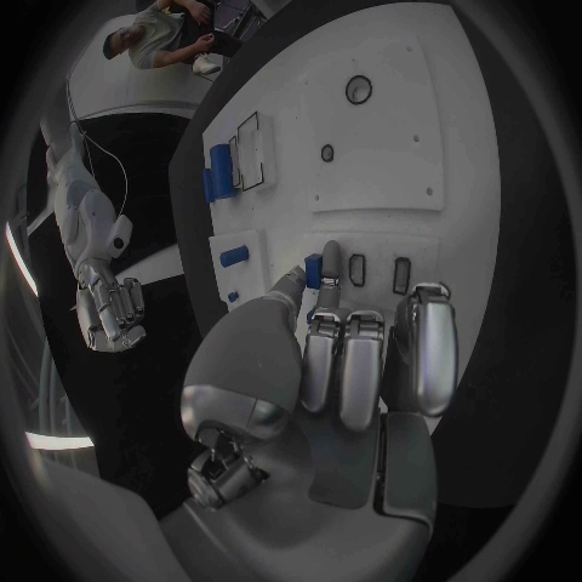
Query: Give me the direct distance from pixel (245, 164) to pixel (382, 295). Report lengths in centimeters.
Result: 18.8
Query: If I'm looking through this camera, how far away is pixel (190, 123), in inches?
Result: 10.5
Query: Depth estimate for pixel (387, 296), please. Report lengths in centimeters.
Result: 12.5
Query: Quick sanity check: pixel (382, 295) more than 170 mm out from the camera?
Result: nope
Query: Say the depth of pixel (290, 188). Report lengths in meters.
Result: 0.162
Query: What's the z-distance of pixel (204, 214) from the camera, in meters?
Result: 0.318
